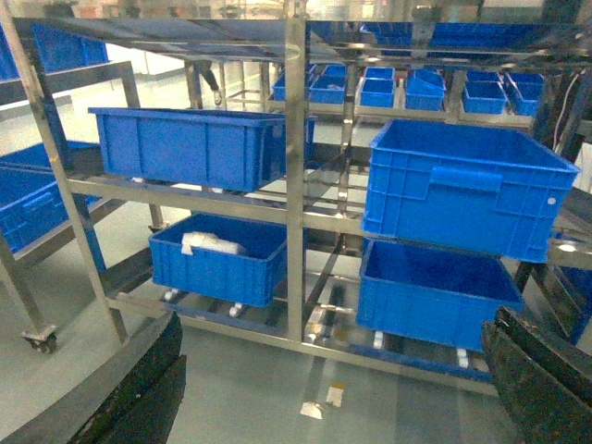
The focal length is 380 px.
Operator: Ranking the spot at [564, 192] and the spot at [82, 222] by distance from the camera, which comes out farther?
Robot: spot at [82, 222]
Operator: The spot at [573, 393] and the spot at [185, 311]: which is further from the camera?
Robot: spot at [185, 311]
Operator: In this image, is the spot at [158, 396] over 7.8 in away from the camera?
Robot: Nope
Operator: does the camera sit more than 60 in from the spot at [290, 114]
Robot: Nope
